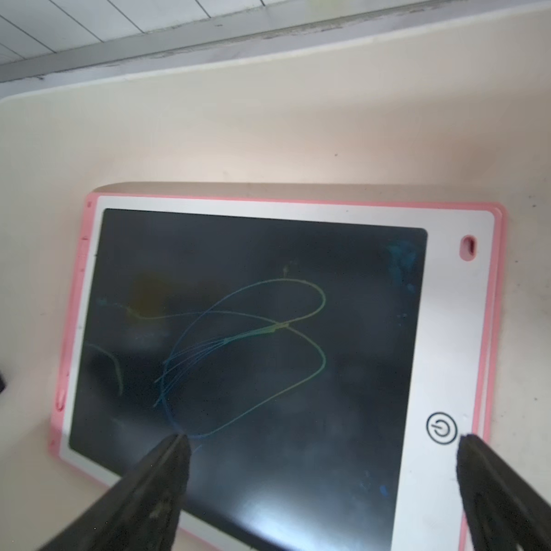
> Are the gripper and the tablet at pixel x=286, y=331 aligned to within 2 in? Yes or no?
Yes
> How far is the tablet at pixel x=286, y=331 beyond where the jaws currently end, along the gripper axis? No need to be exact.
7 cm
